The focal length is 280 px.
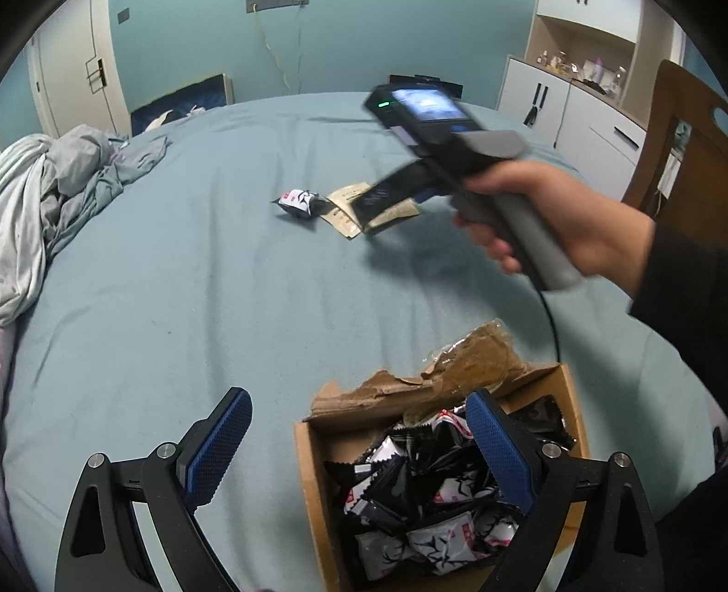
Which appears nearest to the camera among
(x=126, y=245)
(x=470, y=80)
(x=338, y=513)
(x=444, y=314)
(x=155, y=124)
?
(x=338, y=513)

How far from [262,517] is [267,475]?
0.04 m

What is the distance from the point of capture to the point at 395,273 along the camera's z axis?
0.944 feet

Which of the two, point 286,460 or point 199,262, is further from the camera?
point 199,262

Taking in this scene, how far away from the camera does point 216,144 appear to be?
1.554 feet

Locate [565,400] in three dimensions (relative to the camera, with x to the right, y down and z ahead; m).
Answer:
(0.137, 0.069, 0.148)

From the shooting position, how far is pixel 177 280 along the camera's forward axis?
26.7cm

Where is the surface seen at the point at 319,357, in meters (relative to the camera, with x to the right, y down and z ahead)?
(-0.037, 0.051, 0.231)

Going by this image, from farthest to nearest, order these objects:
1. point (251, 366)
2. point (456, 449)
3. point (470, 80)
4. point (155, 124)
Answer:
1. point (470, 80)
2. point (155, 124)
3. point (251, 366)
4. point (456, 449)

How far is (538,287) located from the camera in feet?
0.68

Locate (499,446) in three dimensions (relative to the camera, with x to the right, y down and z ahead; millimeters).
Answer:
(46, 49, 77)

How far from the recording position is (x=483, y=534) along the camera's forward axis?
0.378 ft

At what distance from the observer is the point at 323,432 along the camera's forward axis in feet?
0.56

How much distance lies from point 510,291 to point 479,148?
172mm

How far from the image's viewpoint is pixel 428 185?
215 mm

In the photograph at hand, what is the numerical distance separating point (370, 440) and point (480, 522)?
4.02 inches

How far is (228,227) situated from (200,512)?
30.8 cm

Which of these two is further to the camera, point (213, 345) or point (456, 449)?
point (213, 345)

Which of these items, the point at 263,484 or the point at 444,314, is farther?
the point at 444,314

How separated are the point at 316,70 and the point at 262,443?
1.75 m

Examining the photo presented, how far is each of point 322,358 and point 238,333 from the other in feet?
0.27

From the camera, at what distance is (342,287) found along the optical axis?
0.27 m

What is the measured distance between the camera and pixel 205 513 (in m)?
0.14
